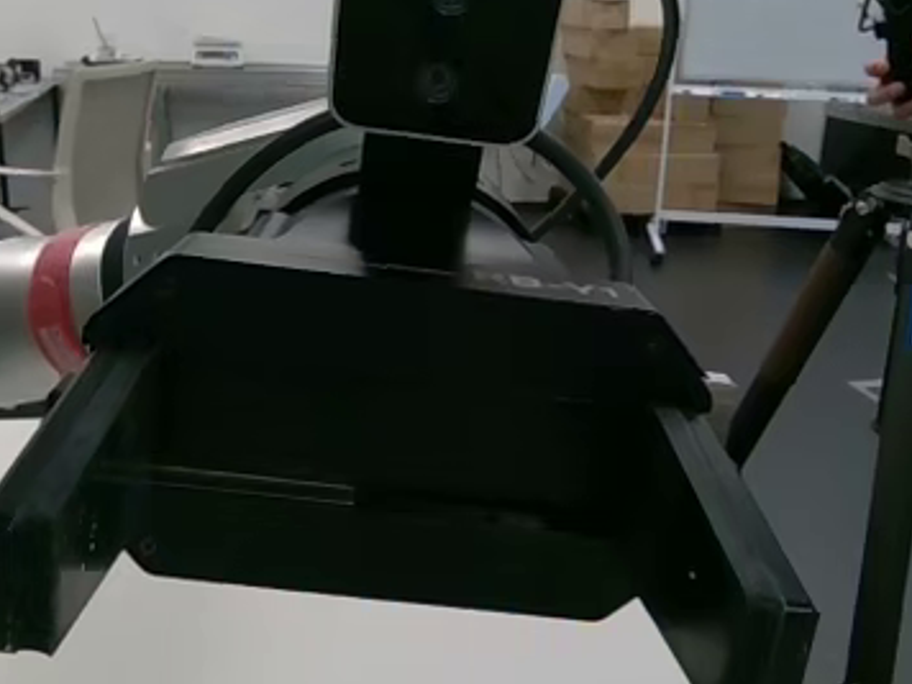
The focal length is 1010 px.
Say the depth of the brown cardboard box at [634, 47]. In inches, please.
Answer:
201.2 inches
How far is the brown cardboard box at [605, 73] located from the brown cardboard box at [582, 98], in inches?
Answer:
6.9 inches
